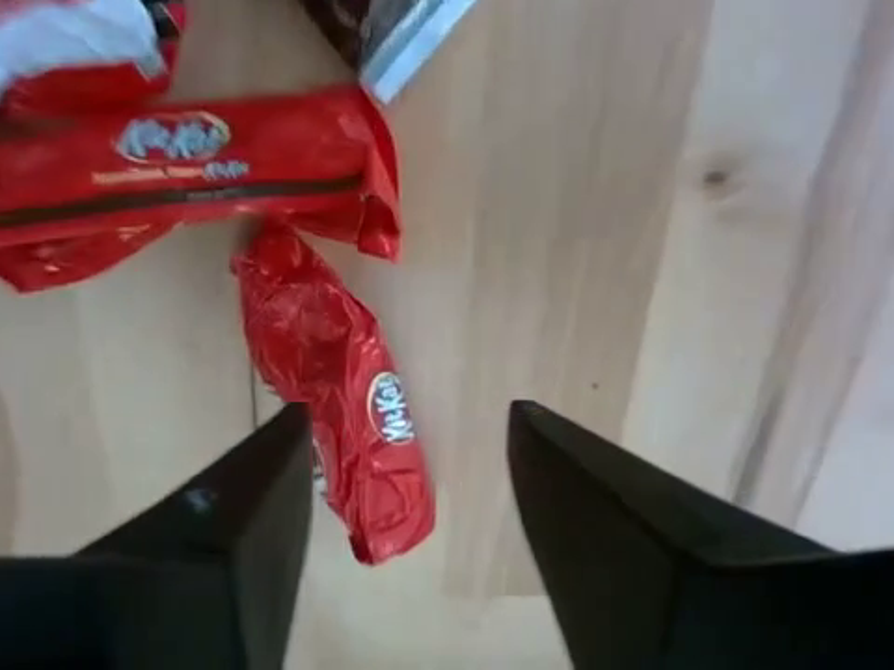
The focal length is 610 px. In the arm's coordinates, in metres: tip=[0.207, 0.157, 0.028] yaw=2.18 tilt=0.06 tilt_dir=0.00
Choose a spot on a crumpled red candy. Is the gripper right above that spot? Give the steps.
Crumpled red candy: pixel (334, 402)
Spot straight below the gripper: (420, 346)
Error right in the image ~ -0.018 m
Error up in the image ~ -0.001 m
Image right, in the arm's axes = (cos(yaw), sin(yaw)) = (cos(2.18), sin(2.18)) = (-0.572, 0.820)
Image up, in the arm's axes = (-sin(yaw), cos(yaw)) = (-0.820, -0.572)
Move = error right * image right + error up * image up = -0.018 * (-0.572, 0.820) + (-0.001) * (-0.820, -0.572) = (0.011, -0.014) m
New position = tip + move = (0.207, 0.157) + (0.011, -0.014) = (0.218, 0.143) m
Length of the move = sqrt(0.011**2 + (-0.014)**2) = 0.018 m
Lined up (within 0.02 m)? 0.018 < 0.02, so yes
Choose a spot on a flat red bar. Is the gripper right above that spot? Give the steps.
Flat red bar: pixel (179, 159)
Spot straight below the gripper: (420, 346)
Error right in the image ~ -0.043 m
Error up in the image ~ 0.046 m
Image right, in the arm's axes = (cos(yaw), sin(yaw)) = (cos(2.18), sin(2.18)) = (-0.572, 0.820)
Image up, in the arm's axes = (-sin(yaw), cos(yaw)) = (-0.820, -0.572)
Move = error right * image right + error up * image up = -0.043 * (-0.572, 0.820) + 0.046 * (-0.820, -0.572) = (-0.013, -0.062) m
New position = tip + move = (0.207, 0.157) + (-0.013, -0.062) = (0.194, 0.095) m
Length of the move = sqrt((-0.013)**2 + (-0.062)**2) = 0.063 m
Lined up (within 0.02 m)? 0.063 >= 0.02, so no
